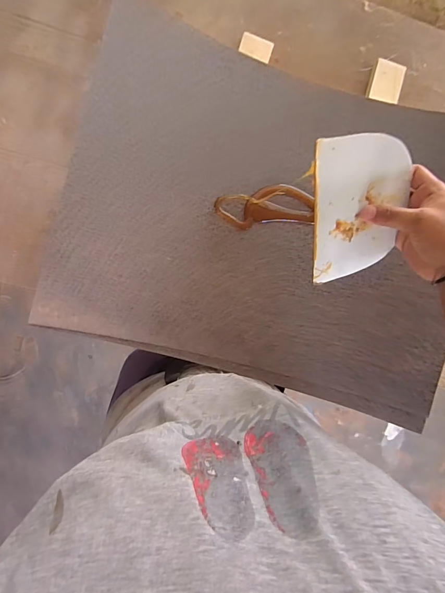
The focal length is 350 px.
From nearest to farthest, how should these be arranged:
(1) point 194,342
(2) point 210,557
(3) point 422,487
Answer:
(2) point 210,557, (1) point 194,342, (3) point 422,487

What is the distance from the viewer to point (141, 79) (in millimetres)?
429

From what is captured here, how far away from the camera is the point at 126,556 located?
0.619 feet

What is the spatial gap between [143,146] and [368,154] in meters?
0.264

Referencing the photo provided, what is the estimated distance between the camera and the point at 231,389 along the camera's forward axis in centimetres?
38.4

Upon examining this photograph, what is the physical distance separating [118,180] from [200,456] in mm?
330

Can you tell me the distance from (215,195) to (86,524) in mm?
385

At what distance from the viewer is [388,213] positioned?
0.354 metres

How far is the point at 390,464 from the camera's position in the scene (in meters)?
1.541

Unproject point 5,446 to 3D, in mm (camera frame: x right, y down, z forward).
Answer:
(-819, 568, 1319)

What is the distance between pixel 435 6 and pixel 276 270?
0.888 meters

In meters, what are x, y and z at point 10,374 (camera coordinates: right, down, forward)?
(-0.800, 0.294, 1.315)

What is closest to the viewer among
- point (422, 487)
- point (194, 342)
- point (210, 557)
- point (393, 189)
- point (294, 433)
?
point (210, 557)

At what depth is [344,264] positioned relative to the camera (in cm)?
39.8

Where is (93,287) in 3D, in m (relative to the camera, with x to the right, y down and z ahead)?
(-0.159, -0.011, 0.429)

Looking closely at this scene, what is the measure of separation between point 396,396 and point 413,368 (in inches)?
1.77

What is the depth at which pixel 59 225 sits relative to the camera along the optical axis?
0.402m

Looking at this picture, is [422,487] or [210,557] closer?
[210,557]

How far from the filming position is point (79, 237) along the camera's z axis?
41.5 centimetres

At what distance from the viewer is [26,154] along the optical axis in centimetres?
54.6

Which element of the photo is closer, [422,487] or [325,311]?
[325,311]

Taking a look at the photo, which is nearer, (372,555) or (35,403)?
(372,555)

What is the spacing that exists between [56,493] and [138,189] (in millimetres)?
336
